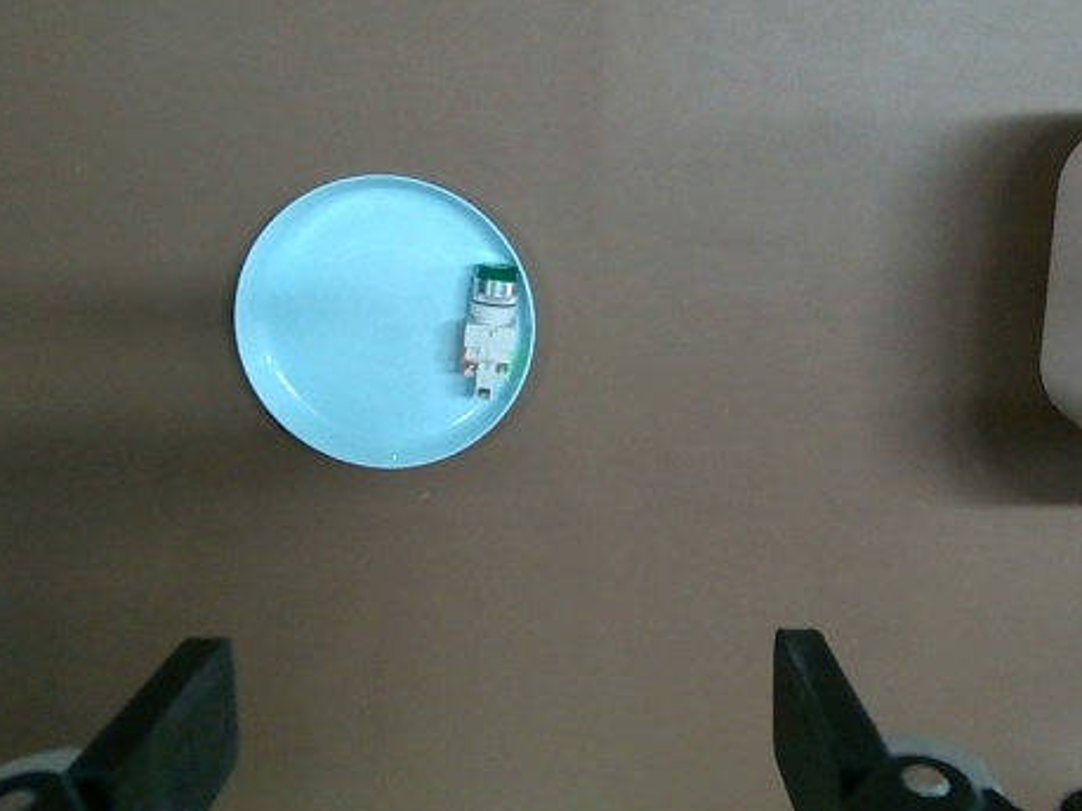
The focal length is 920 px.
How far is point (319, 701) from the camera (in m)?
0.630
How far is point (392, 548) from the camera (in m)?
0.609
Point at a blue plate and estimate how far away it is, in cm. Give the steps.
Location: (352, 300)
Opposite edges: (238, 285), (528, 357)
Apparent size = √((528 − 238)² + (357 − 285)²) = 299 px
True size ≈ 18.5 cm
Depth = focal length × true size ÷ apparent size = 920 × 18.5 ÷ 299 = 56.9 cm
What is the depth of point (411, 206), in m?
0.564
